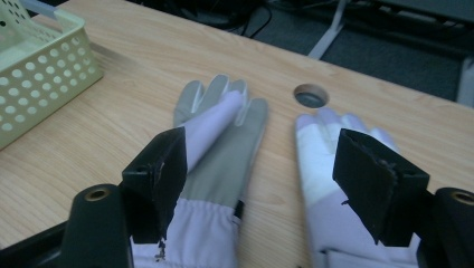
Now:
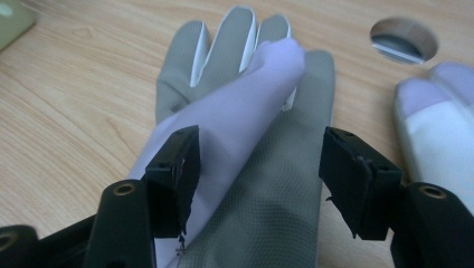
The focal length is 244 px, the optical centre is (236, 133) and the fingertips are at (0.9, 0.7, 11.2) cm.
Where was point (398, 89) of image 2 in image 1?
[296, 119]
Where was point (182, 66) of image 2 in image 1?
[188, 102]
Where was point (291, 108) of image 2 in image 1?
[241, 125]
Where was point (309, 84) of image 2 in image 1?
[251, 114]
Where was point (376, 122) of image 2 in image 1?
[288, 136]
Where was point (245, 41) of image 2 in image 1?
[222, 92]
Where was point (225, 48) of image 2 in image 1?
[211, 95]
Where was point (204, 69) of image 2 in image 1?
[199, 105]
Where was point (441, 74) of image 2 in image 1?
[318, 112]
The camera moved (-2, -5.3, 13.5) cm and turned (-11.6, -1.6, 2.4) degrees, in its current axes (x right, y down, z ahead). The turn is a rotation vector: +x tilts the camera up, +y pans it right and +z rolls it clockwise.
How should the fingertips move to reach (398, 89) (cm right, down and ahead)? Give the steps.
Match in image 1: (296, 119)
Lens distortion: small
Without the rotation = (296, 119) rotated by (11.6, 1.6, -2.4) degrees = (304, 65)
Shift in x = 304 - 398 = -94 px
Pixels from centre = 304 - 236 = 68 px
Depth = (focal length * move right - pixels from centre * move ahead) / shift = (244 * (-2) - 68 * 13.5) / (-94) = (-488 - 918) / (-94) = -1406 / (-94) = 15.0 cm
Right of the camera = (x - centre x) * depth / focal length = (398 - 236) * 15.0 / 244 = 10.0 cm
Down from the camera = (y - centre y) * depth / focal length = (89 - 133) * 15.0 / 244 = -2.7 cm
Offset = (right, down, depth) - fingertips = (10.0, -2.7, 15.0) - (0.9, 0.7, 11.2) = (9.1, -3.4, 3.8) cm
Is that point where the fingertips would close? no
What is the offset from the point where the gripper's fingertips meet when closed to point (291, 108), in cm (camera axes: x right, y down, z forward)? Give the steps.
Match in image 1: (241, 125)
Lens distortion: small
Without the rotation = (241, 125) rotated by (11.6, 1.6, -2.4) degrees = (247, 74)
Shift in x = 247 - 291 = -44 px
Pixels from centre = 247 - 236 = 11 px
Depth = (focal length * move right - pixels from centre * move ahead) / shift = (244 * (-2) - 11 * 13.5) / (-44) = (-488 - 148.5) / (-44) = -636.5 / (-44) = 14.5 cm
Right of the camera = (x - centre x) * depth / focal length = (291 - 236) * 14.5 / 244 = 3.3 cm
Down from the camera = (y - centre y) * depth / focal length = (108 - 133) * 14.5 / 244 = -1.5 cm
Offset = (right, down, depth) - fingertips = (3.3, -1.5, 14.5) - (0.9, 0.7, 11.2) = (2.4, -2.2, 3.3) cm
Is that point where the fingertips would close? no
